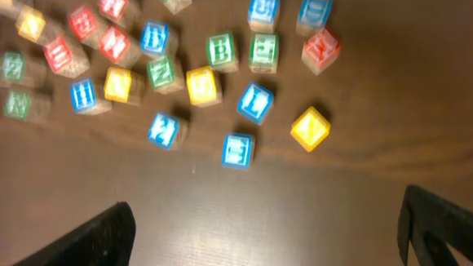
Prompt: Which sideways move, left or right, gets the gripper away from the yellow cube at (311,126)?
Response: left

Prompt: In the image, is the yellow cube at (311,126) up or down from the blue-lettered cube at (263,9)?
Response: down

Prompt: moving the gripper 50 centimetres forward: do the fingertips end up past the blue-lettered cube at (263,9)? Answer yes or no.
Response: yes

